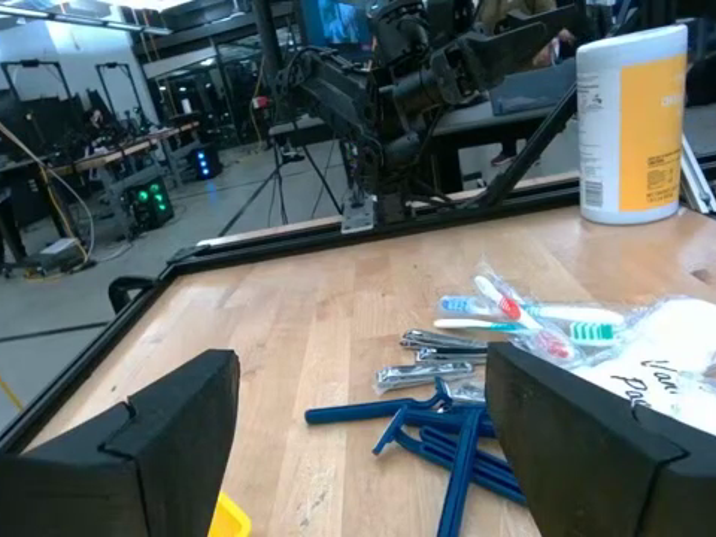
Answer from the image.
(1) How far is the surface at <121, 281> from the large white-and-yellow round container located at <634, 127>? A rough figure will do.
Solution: The vector from the surface at <121, 281> to the large white-and-yellow round container located at <634, 127> has a length of 69 cm.
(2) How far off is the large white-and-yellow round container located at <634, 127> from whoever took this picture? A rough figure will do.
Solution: From where the picture was taken, the large white-and-yellow round container located at <634, 127> is about 57 cm away.
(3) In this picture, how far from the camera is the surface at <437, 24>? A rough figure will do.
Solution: The range from the camera to the surface at <437, 24> is 55 cm.
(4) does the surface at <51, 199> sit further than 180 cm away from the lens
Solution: Yes.
